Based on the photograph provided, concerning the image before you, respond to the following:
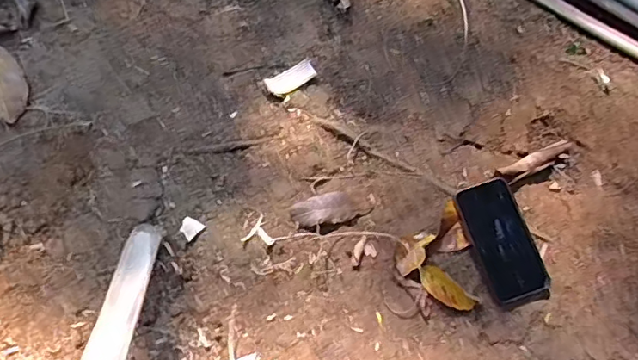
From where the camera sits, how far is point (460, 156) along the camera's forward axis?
717 millimetres

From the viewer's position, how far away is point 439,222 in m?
0.678

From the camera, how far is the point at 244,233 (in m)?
0.660

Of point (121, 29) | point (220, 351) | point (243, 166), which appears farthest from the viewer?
point (121, 29)

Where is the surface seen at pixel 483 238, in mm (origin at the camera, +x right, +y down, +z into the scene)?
(206, 73, 671)

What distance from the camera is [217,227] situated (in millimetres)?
660

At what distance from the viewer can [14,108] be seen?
2.290ft

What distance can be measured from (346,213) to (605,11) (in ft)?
1.725

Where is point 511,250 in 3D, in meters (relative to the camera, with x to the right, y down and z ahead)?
(0.238, 0.087, 0.663)

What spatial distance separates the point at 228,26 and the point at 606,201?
0.577m

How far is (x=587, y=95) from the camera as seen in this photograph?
29.77 inches

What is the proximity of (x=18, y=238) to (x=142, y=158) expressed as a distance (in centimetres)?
17.1

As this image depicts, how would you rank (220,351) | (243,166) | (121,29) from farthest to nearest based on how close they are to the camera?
1. (121,29)
2. (243,166)
3. (220,351)

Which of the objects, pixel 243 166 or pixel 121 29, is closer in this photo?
pixel 243 166

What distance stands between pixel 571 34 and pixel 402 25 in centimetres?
25.9

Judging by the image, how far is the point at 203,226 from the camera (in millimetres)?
657

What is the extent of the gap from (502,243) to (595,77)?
301 mm

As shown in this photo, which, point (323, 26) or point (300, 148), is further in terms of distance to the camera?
point (323, 26)

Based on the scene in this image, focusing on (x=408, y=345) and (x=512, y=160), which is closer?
(x=408, y=345)

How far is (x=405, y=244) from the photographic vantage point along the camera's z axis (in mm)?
666

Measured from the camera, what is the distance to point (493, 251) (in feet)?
2.182

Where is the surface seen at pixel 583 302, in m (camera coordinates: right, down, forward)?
(0.324, 0.150, 0.655)

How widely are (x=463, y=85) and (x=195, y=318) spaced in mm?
475
